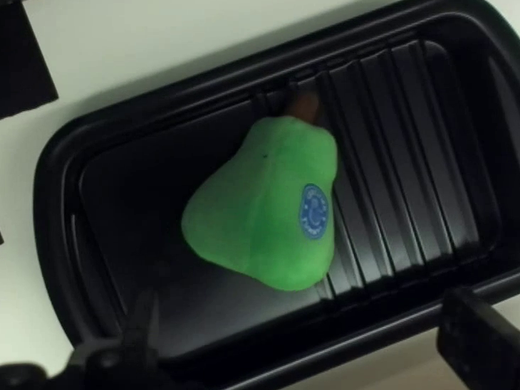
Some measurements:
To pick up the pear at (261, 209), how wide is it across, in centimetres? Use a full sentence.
For the pear at (261, 209), the width is 7.5 centimetres.
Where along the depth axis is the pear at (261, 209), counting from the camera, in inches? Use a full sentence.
The pear at (261, 209) is at a depth of 8.3 inches.
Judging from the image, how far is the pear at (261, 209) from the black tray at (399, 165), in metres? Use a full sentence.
From the pear at (261, 209) to the black tray at (399, 165) it is 0.104 metres.
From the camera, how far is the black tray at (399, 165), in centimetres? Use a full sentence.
The camera is separated from the black tray at (399, 165) by 27.2 centimetres.
